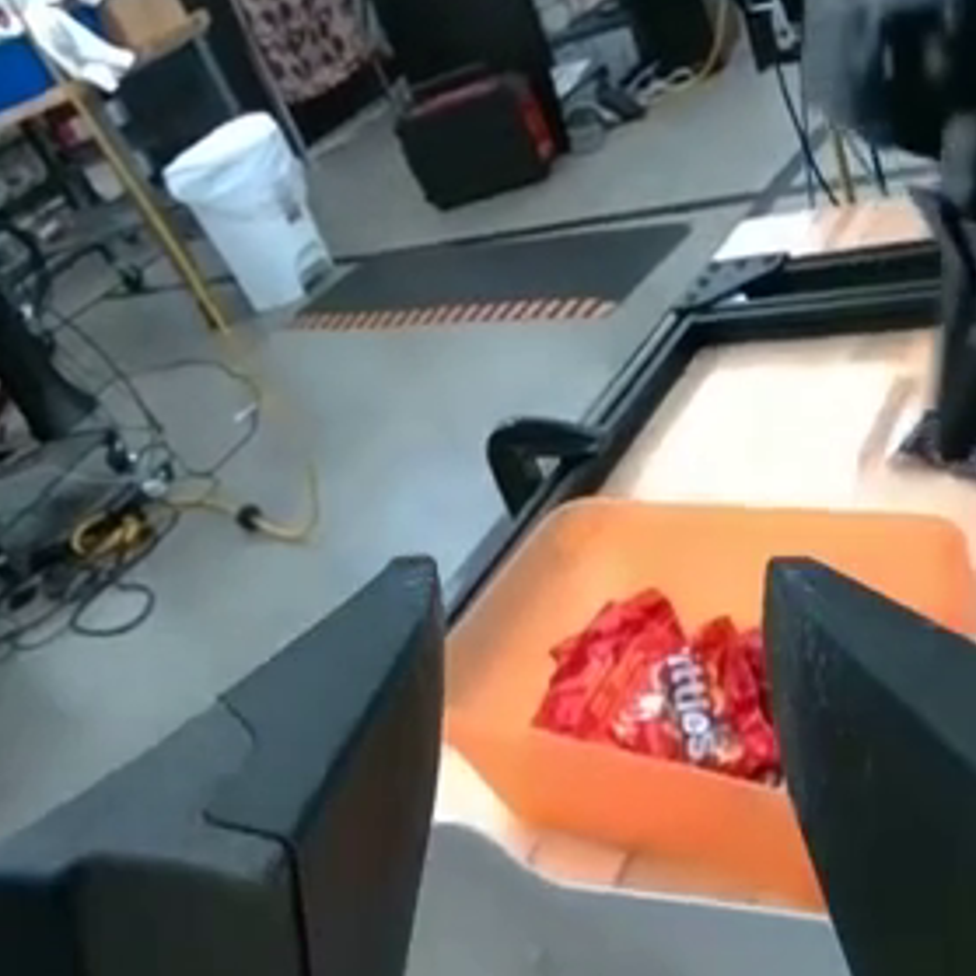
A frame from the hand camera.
Prompt: Measure the width of the white bin at pixel (239, 173) from the image. Tell me briefly.
Response: Approximately 0.40 metres.

Prompt: Do you think the orange tray at pixel (606, 550) or the white bin at pixel (239, 173) is closer to the camera? Answer in a sentence.
Response: I'd say the orange tray.

Prompt: Length of the white bin at pixel (239, 173) (longest side)? Tell me briefly.
Response: 0.63 metres.

